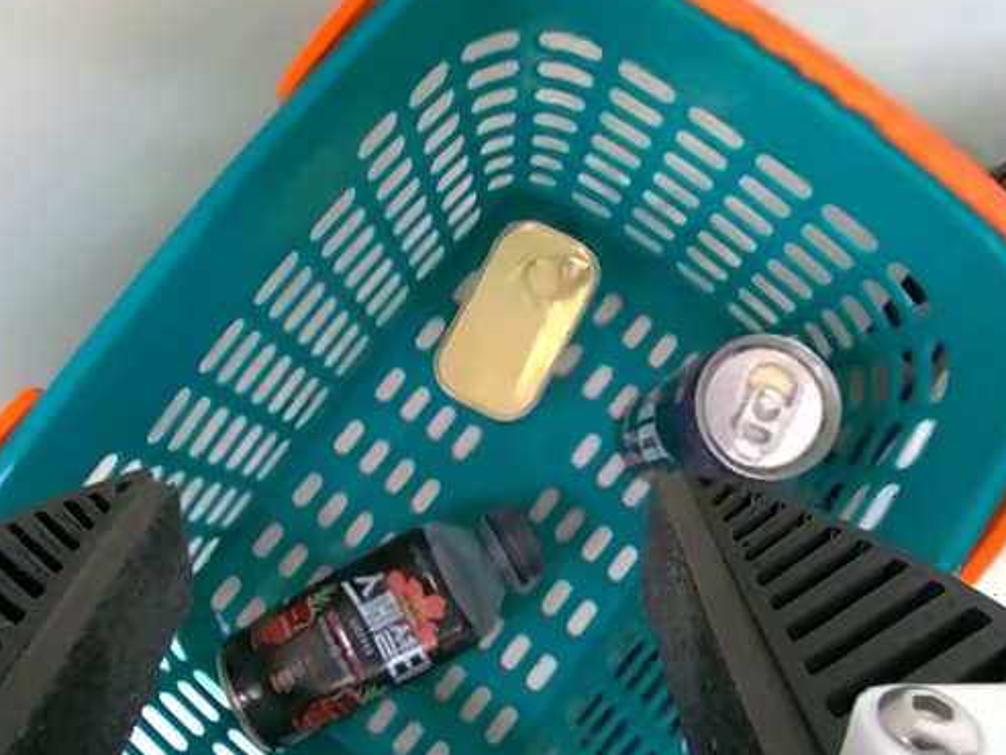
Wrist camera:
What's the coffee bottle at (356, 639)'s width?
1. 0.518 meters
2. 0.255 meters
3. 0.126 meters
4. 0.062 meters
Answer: 4. 0.062 meters
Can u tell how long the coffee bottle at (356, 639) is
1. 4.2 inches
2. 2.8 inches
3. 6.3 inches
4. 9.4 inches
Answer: 3. 6.3 inches
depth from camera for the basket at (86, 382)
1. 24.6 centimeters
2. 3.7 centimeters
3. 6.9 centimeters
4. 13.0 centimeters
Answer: 1. 24.6 centimeters
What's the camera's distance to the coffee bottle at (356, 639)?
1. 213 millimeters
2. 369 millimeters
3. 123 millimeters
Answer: 2. 369 millimeters
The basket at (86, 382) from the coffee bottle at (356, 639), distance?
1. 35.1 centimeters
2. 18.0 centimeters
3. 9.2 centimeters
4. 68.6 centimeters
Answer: 2. 18.0 centimeters
